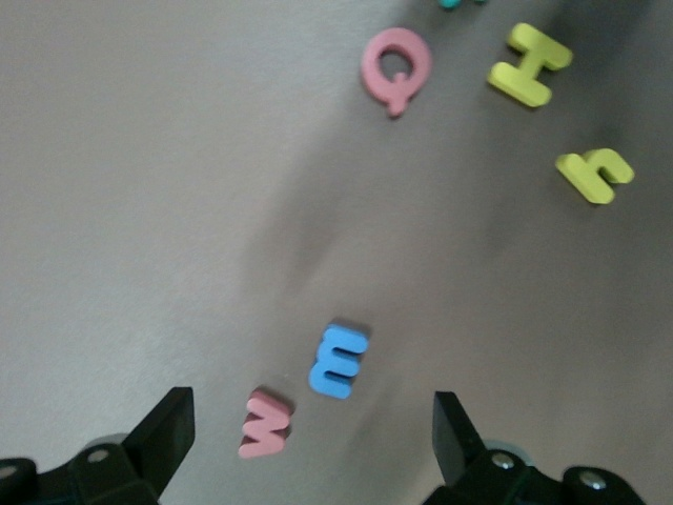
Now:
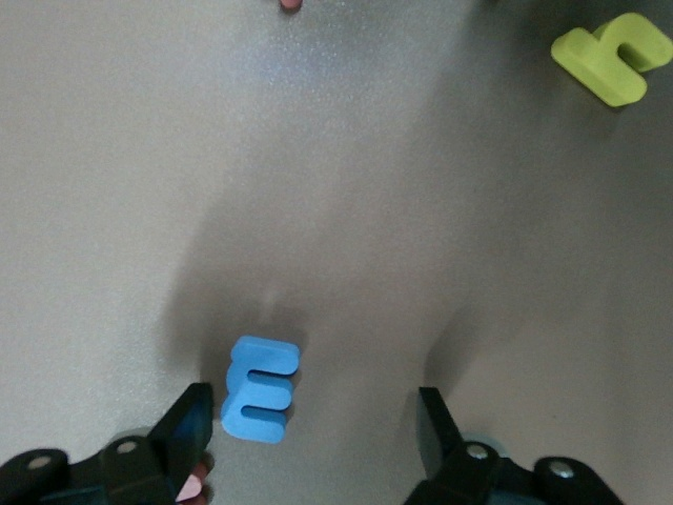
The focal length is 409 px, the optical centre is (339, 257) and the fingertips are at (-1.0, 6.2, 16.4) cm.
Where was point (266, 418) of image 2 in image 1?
[340, 381]
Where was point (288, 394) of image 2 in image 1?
[357, 366]
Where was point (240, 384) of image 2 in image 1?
[326, 356]
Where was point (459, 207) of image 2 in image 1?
[483, 256]
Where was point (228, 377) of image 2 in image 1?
[319, 350]
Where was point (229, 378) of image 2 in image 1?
[320, 351]
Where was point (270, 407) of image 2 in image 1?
[344, 374]
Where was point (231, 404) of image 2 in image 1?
[318, 368]
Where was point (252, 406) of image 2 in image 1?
[331, 372]
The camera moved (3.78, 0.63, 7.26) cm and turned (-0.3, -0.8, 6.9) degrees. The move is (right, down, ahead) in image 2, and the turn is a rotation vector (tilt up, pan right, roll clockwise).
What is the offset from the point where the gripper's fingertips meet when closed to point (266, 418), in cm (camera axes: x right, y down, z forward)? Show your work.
Same point in image 1: (340, 381)
Lens distortion: small
Corrected for the turn = (340, 381) rotated by (0.3, 0.8, -6.9) degrees = (360, 377)
Parallax in x = 360 - 266 = 94 px
Pixels from centre = 360 - 339 = 21 px
Depth = (focal length × move right - pixels from centre × move ahead) / parallax = (409 × 3.78 - 21 × 7.26) / 94 = (1546.02 - 152.46) / 94 = 1393.56 / 94 = 14.8 cm
Right of the camera = (x - centre x) × depth / focal length = (266 - 339) × 14.8 / 409 = -2.6 cm
Down from the camera = (y - centre y) × depth / focal length = (418 - 257) × 14.8 / 409 = 5.8 cm
From the fingertips = (right, down, depth) - fingertips = (-2.6, 5.8, 14.8) - (-1.0, 6.2, 16.4) = (-1.6, -0.4, -1.6) cm
Between the fingers? yes
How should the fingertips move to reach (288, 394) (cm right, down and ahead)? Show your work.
Same point in image 1: (357, 366)
Lens distortion: small
Corrected for the turn = (357, 366) rotated by (0.3, 0.8, -6.9) degrees = (376, 361)
Parallax in x = 376 - 288 = 88 px
Pixels from centre = 376 - 339 = 37 px
Depth = (focal length × move right - pixels from centre × move ahead) / parallax = (409 × 3.78 - 37 × 7.26) / 88 = (1546.02 - 268.62) / 88 = 1277.4 / 88 = 14.5 cm
Right of the camera = (x - centre x) × depth / focal length = (288 - 339) × 14.5 / 409 = -1.8 cm
Down from the camera = (y - centre y) × depth / focal length = (394 - 257) × 14.5 / 409 = 4.9 cm
From the fingertips = (right, down, depth) - fingertips = (-1.8, 4.9, 14.5) - (-1.0, 6.2, 16.4) = (-0.8, -1.3, -1.9) cm
Between the fingers? maybe
